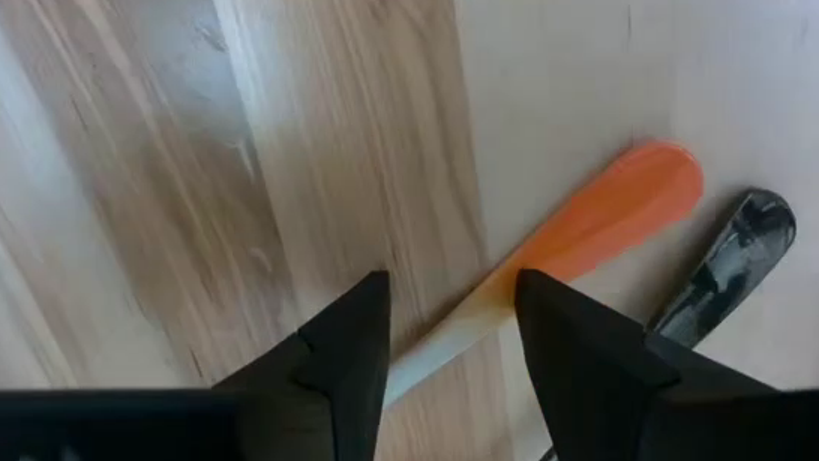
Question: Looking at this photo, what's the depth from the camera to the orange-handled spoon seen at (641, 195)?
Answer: I'd say 10.2 cm.

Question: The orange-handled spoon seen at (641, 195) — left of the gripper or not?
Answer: No

